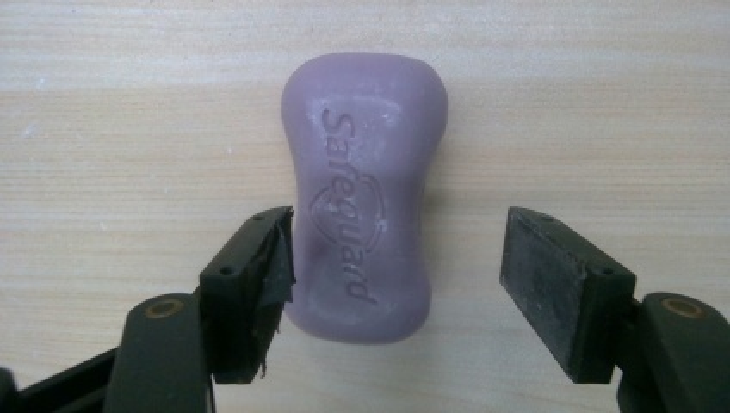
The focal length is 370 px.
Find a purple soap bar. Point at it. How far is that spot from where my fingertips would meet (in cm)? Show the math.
Where the fingertips would meet: pixel (393, 235), depth ~ 11.2 cm
Purple soap bar: pixel (364, 98), depth ~ 10.7 cm
Forward = object depth - fingertip depth = 10.7 - 11.2 = -0.5 cm
Right of the fingertips ~ -0.9 cm
Down from the fingertips ~ -3.9 cm
Straight-line distance = sqrt(forward**2 + right**2 + down**2) = sqrt((-0.5)**2 + (-0.9)**2 + (-3.9)**2) = 4.0 cm
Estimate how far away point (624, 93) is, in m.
0.125
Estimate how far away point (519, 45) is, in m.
0.125
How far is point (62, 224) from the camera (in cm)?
15.0
